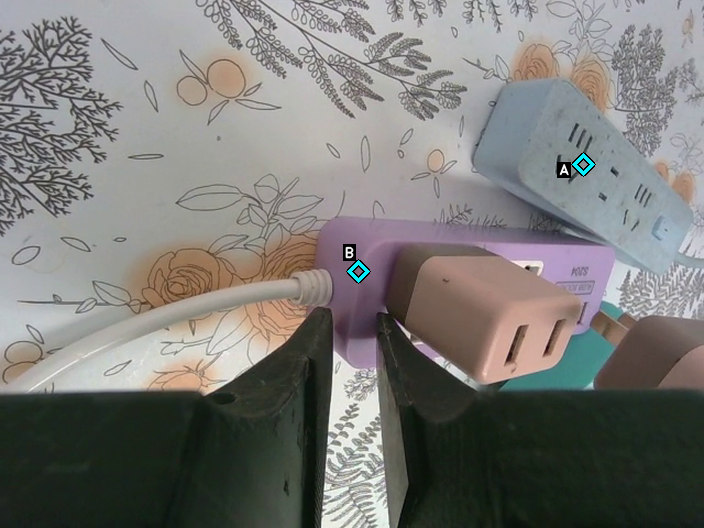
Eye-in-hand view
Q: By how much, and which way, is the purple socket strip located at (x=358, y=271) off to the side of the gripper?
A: 0.2 cm to the right
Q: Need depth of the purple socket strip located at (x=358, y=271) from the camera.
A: approximately 13.8 cm
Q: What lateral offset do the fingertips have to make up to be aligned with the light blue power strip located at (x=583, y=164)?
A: 10.1 cm to the right
